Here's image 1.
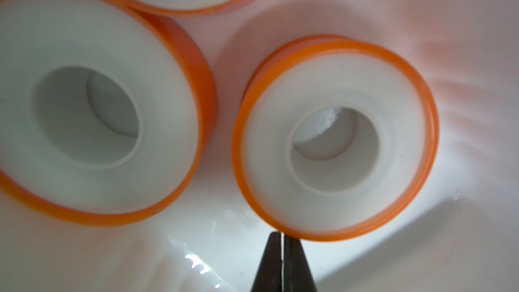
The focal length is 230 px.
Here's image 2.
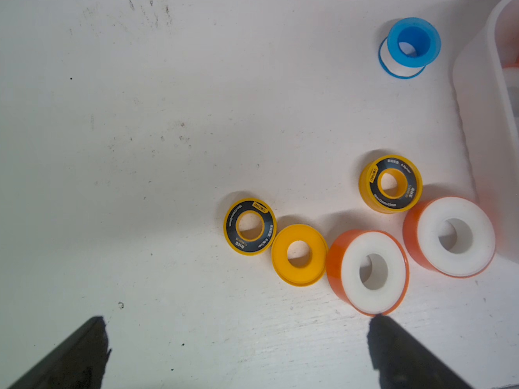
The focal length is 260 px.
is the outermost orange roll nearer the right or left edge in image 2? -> Right.
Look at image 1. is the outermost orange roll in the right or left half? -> Left.
